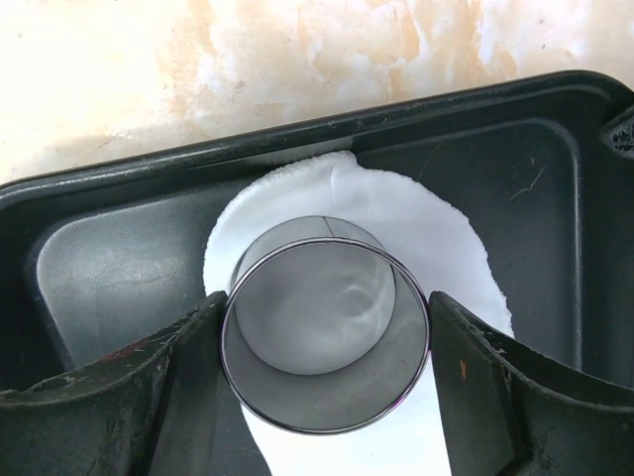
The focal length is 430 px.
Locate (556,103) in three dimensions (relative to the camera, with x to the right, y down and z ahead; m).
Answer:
(0.086, -0.048, 0.148)

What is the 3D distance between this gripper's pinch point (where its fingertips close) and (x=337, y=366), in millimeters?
38

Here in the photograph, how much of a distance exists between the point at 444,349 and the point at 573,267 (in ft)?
0.327

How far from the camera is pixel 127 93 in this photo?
142 millimetres

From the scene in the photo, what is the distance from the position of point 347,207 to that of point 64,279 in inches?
4.07

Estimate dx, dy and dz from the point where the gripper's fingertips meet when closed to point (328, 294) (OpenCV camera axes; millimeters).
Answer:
(-1, 0, 15)

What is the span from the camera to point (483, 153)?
162 mm

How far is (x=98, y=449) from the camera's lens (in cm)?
6.3

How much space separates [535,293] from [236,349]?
0.422 feet

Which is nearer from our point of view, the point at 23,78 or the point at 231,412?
the point at 23,78

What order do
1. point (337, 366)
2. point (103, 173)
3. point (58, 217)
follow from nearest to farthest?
point (103, 173) → point (58, 217) → point (337, 366)

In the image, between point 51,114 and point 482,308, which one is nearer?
point 51,114

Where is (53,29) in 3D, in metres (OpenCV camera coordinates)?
(-0.080, -0.063, 0.134)

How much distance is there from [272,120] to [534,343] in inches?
5.93

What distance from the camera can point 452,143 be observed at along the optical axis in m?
0.159

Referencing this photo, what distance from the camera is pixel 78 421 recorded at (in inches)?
2.29

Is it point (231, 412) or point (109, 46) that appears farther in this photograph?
point (231, 412)

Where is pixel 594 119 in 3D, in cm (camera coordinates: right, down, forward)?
(10.0, -4.3, 14.8)

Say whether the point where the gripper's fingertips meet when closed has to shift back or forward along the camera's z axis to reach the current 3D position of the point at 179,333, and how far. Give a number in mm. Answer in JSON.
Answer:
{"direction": "back", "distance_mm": 47}

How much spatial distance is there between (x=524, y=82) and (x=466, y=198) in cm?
4.8

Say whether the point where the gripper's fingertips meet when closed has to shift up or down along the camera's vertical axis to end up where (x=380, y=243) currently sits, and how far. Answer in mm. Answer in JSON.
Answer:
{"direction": "up", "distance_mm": 19}

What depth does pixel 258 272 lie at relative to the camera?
0.158 meters

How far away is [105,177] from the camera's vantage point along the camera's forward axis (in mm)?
125

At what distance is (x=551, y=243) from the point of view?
17.6 cm

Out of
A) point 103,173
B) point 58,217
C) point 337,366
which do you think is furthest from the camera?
point 337,366

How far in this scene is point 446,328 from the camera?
0.118 metres

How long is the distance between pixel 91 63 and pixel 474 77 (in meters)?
0.129
